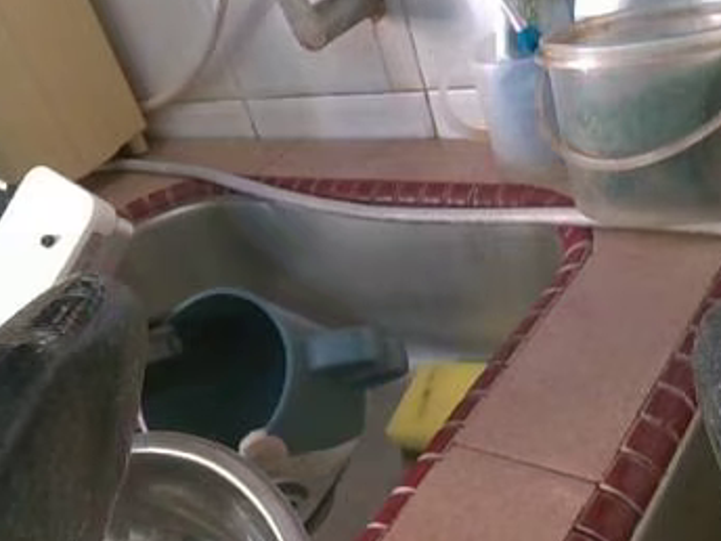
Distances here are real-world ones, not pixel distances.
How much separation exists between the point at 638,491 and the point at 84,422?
267mm

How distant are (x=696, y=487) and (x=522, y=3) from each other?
257 millimetres

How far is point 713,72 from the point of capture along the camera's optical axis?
371 mm

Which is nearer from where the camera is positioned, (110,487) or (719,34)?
(110,487)

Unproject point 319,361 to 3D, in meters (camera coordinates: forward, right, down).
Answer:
(0.354, -0.017, 0.038)

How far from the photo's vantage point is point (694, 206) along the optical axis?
40.0 centimetres

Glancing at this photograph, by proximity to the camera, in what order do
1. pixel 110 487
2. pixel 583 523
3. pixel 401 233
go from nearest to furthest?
pixel 110 487, pixel 583 523, pixel 401 233

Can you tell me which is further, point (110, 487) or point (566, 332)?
point (566, 332)

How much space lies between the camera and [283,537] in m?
0.171

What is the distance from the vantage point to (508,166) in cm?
51.9

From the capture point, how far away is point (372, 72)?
62.7 centimetres

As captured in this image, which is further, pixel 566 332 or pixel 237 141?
pixel 237 141

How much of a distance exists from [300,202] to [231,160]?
0.133 m

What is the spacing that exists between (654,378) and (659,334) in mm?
29

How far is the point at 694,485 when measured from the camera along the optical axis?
33.2cm

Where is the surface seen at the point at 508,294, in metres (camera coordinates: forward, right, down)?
(0.532, 0.094, 0.015)

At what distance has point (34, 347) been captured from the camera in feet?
0.238

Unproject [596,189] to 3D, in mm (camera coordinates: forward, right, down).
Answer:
(422, 118, -41)

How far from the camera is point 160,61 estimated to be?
2.499 feet

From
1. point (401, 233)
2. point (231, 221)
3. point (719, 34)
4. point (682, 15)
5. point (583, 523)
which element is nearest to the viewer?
point (583, 523)

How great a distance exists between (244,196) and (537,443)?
0.388 meters

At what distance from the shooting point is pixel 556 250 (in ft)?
1.550

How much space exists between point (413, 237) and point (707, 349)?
461 millimetres
